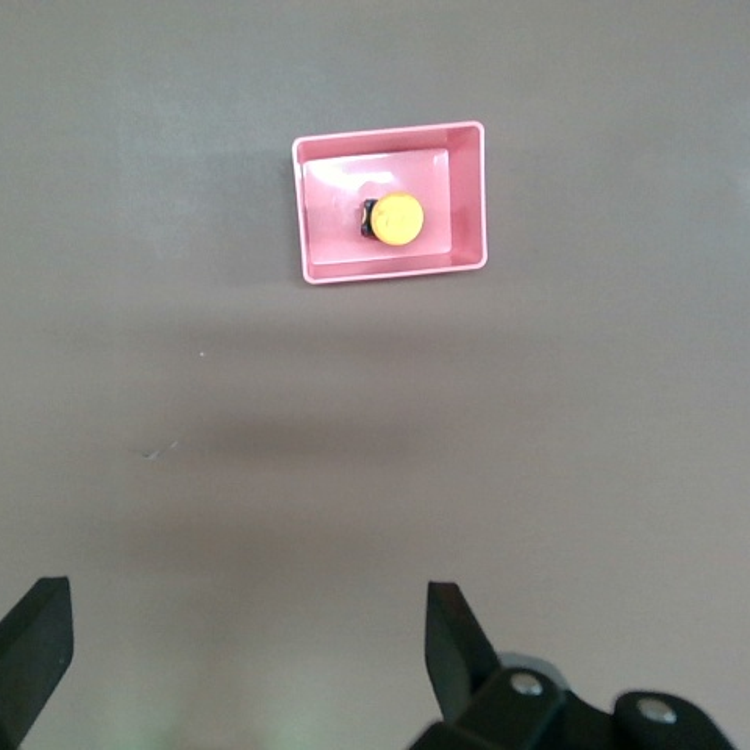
The real width of the yellow button @ x=396, y=217 is roughly 3.8 centimeters.
The yellow button @ x=396, y=217 sits 44.6 centimeters from the camera.
